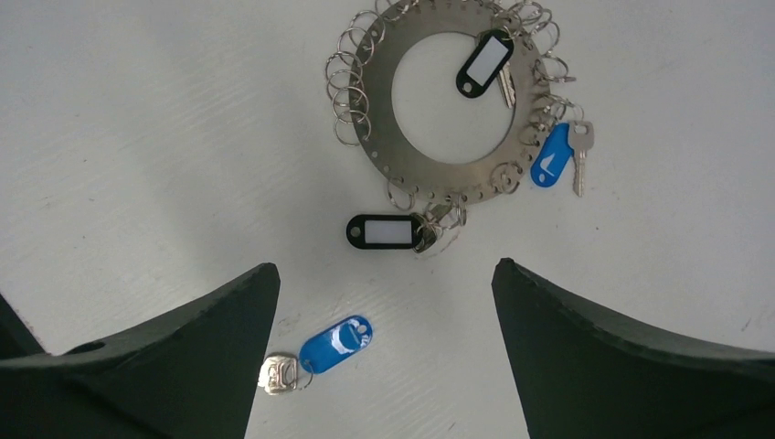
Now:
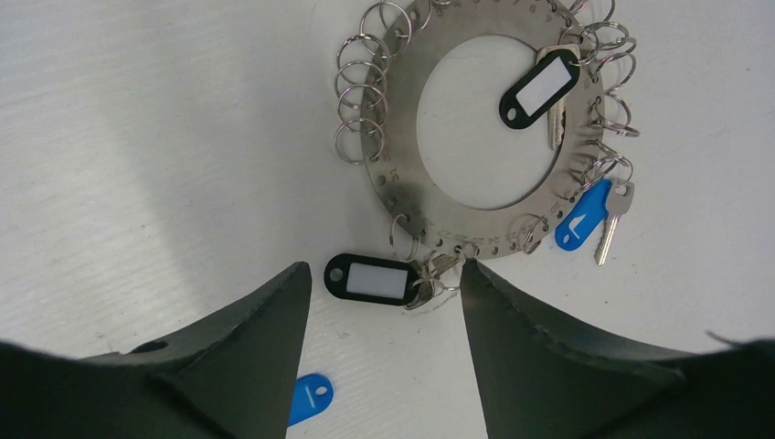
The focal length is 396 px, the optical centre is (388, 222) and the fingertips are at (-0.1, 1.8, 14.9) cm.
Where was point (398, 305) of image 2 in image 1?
[409, 249]
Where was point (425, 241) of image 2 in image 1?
[420, 195]
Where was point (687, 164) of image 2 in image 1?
[638, 98]
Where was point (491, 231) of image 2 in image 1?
[473, 180]
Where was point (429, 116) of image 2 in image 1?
[402, 101]
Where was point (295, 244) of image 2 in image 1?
[321, 212]
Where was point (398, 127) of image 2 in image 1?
[379, 114]
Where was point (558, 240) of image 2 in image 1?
[535, 180]
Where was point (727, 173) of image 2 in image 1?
[681, 99]
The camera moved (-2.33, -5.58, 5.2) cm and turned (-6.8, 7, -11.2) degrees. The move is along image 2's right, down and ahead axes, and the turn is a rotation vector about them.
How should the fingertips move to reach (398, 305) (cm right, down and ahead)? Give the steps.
In image 1: (409, 249)
Lens distortion: small
With the camera's turn undone = (409, 249) rotated by (6.8, -7, 11.2) degrees = (360, 201)
Disparity in y = 201 - 305 = -104 px
Pixels from centre = 201 - 222 = -21 px
Depth = (focal length * move down - pixels from centre * move ahead) / disparity = (396 * (-5.58) - (-21) * 5.2) / (-104) = (-2209.68 - (-109.2)) / (-104) = -2100.48 / (-104) = 20.2 cm
Right of the camera = (x - centre x) * depth / focal length = (398 - 388) * 20.2 / 396 = 0.5 cm
Down from the camera = (y - centre y) * depth / focal length = (305 - 222) * 20.2 / 396 = 4.2 cm
From the fingertips = (right, down, depth) - fingertips = (0.5, 4.2, 20.2) - (-0.1, 1.8, 14.9) = (0.6, 2.4, 5.3) cm
Between the fingers? no
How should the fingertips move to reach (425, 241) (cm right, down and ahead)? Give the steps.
In image 1: (420, 195)
Lens distortion: small
With the camera's turn undone = (420, 195) rotated by (6.8, -7, 11.2) degrees = (381, 150)
Disparity in y = 150 - 241 = -91 px
Pixels from centre = 150 - 222 = -72 px
Depth = (focal length * move down - pixels from centre * move ahead) / disparity = (396 * (-5.58) - (-72) * 5.2) / (-91) = (-2209.68 - (-374.4)) / (-91) = -1835.28 / (-91) = 20.2 cm
Right of the camera = (x - centre x) * depth / focal length = (425 - 388) * 20.2 / 396 = 1.9 cm
Down from the camera = (y - centre y) * depth / focal length = (241 - 222) * 20.2 / 396 = 1.0 cm
From the fingertips = (right, down, depth) - fingertips = (1.9, 1.0, 20.2) - (-0.1, 1.8, 14.9) = (2.0, -0.8, 5.3) cm
Between the fingers? no
